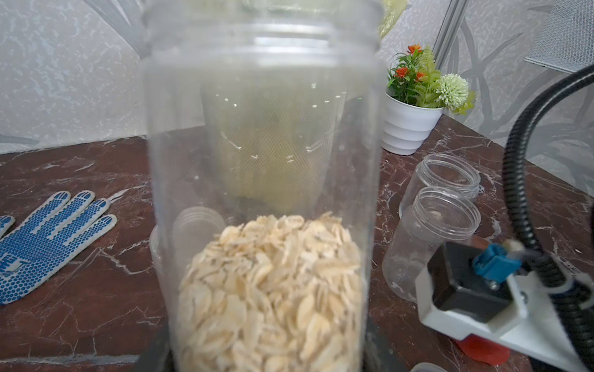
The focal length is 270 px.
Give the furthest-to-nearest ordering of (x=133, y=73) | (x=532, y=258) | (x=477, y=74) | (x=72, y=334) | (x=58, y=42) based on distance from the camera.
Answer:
(x=477, y=74) > (x=133, y=73) > (x=58, y=42) > (x=72, y=334) > (x=532, y=258)

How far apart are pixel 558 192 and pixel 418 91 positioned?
1.143ft

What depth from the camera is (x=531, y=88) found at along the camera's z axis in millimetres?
679

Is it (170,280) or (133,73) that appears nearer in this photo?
(170,280)

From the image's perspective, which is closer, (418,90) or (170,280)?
(170,280)

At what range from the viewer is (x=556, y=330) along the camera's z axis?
6.68 inches

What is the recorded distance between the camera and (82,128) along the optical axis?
0.521 meters

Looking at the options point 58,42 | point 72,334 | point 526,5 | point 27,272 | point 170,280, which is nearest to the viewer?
point 170,280

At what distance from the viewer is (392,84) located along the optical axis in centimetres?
56.9

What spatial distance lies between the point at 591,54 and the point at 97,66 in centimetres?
98.0

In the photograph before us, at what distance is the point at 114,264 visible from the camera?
335 millimetres

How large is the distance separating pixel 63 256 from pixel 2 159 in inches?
11.43

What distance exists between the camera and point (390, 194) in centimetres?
51.2

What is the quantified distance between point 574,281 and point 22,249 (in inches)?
20.87

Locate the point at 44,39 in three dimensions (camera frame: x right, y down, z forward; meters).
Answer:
(-0.441, -0.240, 0.415)

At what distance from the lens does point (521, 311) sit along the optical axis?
147 millimetres

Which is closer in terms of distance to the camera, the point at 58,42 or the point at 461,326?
the point at 461,326

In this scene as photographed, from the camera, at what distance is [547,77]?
0.649 m

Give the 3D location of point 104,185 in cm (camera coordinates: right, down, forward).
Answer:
(-32.9, -0.1, 43.0)

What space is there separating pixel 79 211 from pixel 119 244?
0.095 meters

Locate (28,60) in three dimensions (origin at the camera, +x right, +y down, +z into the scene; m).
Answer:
(-0.476, -0.207, 0.422)

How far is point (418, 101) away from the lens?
0.554 metres

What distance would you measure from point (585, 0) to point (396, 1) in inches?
21.20
